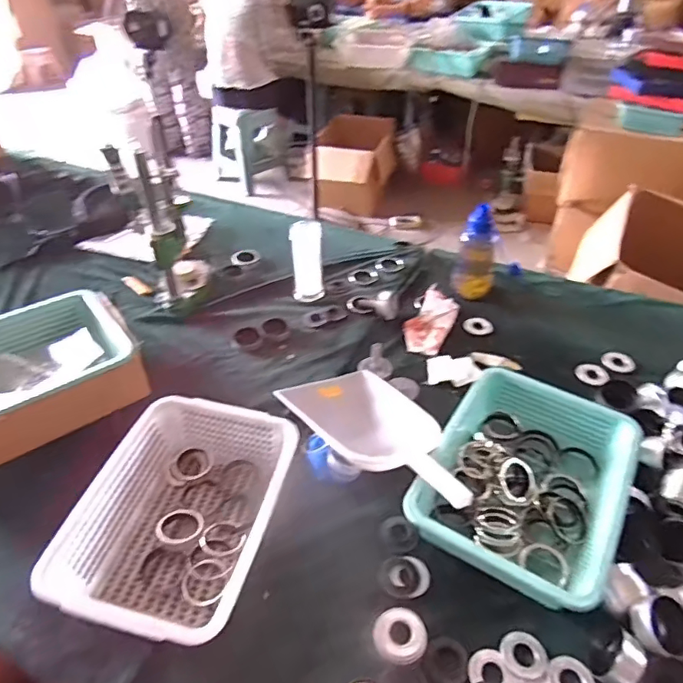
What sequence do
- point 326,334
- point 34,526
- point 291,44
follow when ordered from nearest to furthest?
1. point 34,526
2. point 326,334
3. point 291,44

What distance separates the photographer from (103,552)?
0.751m

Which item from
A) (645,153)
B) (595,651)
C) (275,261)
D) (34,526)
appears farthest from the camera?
(645,153)

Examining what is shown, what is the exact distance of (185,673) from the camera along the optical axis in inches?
25.72

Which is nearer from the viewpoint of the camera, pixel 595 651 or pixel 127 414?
pixel 595 651

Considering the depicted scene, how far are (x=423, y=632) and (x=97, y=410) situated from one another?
63.0 centimetres

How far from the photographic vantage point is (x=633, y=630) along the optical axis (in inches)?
25.92

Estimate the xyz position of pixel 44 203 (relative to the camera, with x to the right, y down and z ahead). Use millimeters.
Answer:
(-841, -389, 1470)

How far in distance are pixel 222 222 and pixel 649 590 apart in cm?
126.5

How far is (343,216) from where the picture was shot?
2.602 metres

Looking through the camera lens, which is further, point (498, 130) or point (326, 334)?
point (498, 130)

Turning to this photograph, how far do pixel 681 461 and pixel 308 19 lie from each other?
1.854 meters

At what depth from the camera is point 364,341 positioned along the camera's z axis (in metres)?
1.157

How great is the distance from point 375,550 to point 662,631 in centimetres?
38.6

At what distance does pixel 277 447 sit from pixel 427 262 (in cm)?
69.7

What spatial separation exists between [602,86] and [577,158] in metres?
0.323

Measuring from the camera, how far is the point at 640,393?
0.991 meters

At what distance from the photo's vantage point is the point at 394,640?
675mm

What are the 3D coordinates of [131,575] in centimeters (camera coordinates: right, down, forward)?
(-30.4, 33.9, 75.2)

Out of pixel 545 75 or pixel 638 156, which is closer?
pixel 638 156

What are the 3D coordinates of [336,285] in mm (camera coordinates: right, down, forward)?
(-12, -140, 1294)

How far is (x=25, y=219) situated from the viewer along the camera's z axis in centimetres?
145.9

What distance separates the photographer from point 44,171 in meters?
1.658
